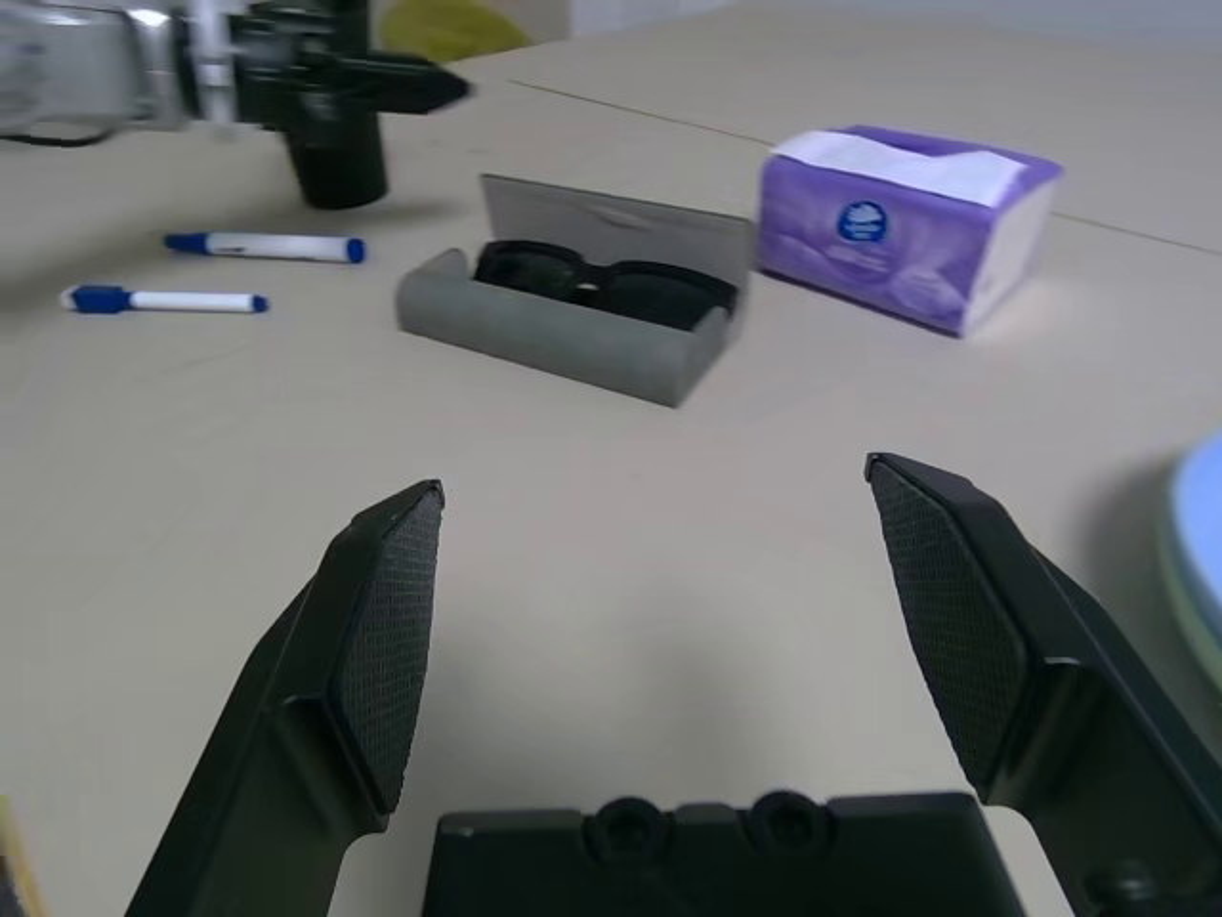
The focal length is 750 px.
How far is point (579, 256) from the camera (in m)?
0.384
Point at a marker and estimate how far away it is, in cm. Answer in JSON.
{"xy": [340, 249], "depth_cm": 45.0}
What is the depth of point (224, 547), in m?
0.276
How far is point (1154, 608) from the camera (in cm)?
24.6
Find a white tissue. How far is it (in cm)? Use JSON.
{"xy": [978, 176], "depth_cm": 35.2}
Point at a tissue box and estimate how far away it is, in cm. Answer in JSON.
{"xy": [919, 228], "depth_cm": 35.8}
